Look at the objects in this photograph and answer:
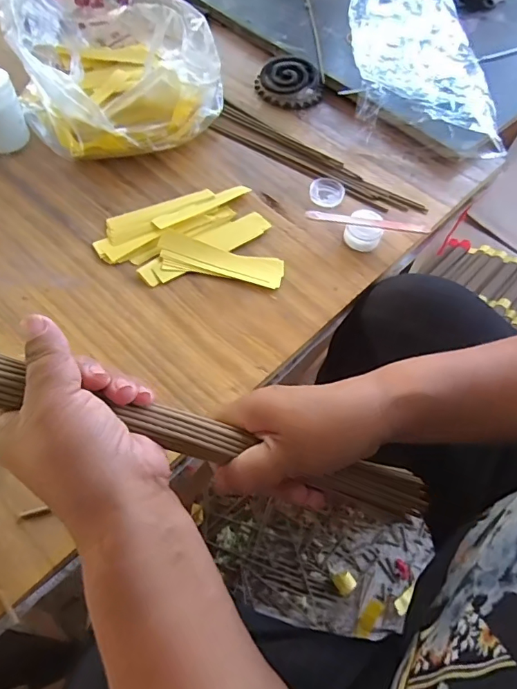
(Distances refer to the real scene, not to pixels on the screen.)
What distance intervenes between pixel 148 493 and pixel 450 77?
599 mm

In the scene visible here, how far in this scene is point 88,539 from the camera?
0.212m

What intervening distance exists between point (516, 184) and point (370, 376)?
1.119m

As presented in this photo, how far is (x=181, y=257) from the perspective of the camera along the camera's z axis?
0.440 metres

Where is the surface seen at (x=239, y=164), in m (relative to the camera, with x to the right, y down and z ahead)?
(-0.022, -0.205, 0.525)

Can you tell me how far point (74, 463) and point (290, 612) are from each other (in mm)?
588

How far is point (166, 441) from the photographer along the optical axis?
0.261m

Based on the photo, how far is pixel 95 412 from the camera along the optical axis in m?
0.224

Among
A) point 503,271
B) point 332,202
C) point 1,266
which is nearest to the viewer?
point 1,266

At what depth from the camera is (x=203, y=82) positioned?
48.2cm

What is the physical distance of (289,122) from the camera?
0.566 m

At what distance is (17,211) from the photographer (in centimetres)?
46.2

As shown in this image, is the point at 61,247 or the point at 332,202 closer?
the point at 61,247

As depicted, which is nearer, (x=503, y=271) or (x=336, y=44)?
(x=336, y=44)

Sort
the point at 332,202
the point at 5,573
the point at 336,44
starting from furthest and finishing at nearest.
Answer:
the point at 336,44, the point at 332,202, the point at 5,573

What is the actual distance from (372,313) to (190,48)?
0.366 m

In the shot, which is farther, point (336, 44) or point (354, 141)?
point (336, 44)

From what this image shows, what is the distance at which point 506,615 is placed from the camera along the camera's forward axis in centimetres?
20.0

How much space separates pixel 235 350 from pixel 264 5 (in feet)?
1.916

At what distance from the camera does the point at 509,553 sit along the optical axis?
0.224m

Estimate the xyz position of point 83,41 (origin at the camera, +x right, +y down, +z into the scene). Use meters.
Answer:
(-0.204, -0.354, 0.532)

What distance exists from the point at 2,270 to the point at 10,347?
3.26 inches

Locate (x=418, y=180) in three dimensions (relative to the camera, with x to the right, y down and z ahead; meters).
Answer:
(0.183, -0.189, 0.532)
